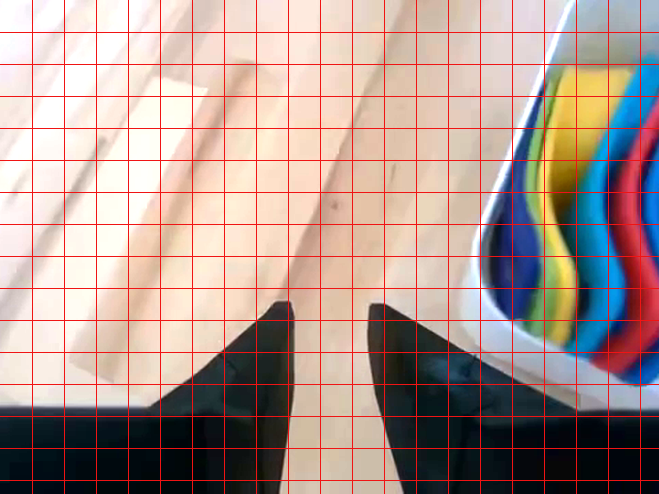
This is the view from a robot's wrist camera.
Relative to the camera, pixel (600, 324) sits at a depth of 4.3 inches.
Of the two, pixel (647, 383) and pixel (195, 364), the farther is pixel (195, 364).
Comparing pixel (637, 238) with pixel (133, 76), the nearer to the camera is pixel (637, 238).
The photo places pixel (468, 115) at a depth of 9.6 inches.
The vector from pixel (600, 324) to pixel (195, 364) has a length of 6.8 inches.
